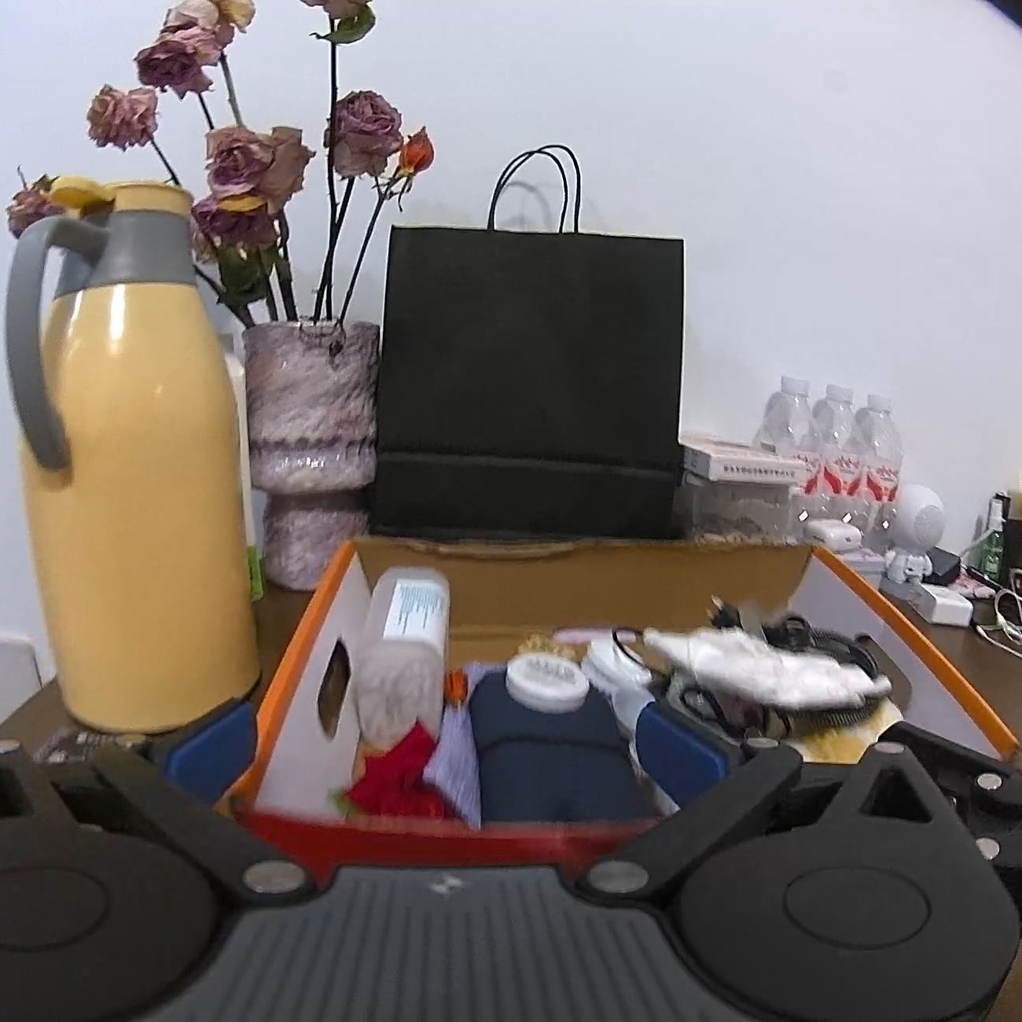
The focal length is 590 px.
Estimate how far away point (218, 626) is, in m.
0.319
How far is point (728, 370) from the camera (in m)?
0.541
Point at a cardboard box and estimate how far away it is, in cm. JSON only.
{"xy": [510, 594], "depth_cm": 37.6}
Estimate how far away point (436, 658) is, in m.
0.267
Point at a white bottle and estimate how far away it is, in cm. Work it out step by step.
Pixel: (401, 661)
Endpoints: (359, 655), (445, 661)
Size in pixels = √((445 − 359)² + (661 − 655)²) = 86 px
Real size ≈ 4.0 cm
Distance from the camera = focal length × real size / size in pixels = 590 × 4.0 / 86 = 27.4 cm
